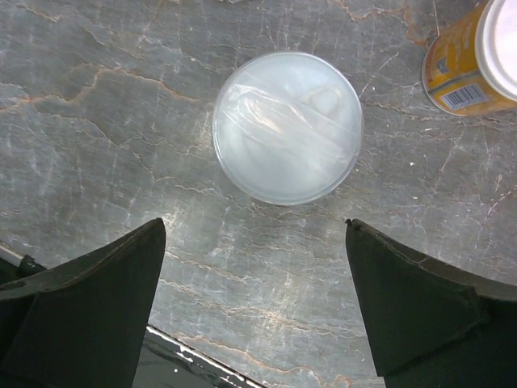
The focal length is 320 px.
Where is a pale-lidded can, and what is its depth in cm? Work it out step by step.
Location: (287, 127)
Opposite edges: (287, 52), (287, 204)
Size in pixels = 204 − 52 = 152 px
True size ≈ 7.5 cm
Depth = focal length × true size / size in pixels = 320 × 7.5 / 152 = 15.8 cm
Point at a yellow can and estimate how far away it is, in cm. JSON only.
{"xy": [472, 61], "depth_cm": 16.8}
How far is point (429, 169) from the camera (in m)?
0.235
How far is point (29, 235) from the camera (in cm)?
26.2
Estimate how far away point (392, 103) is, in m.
0.230
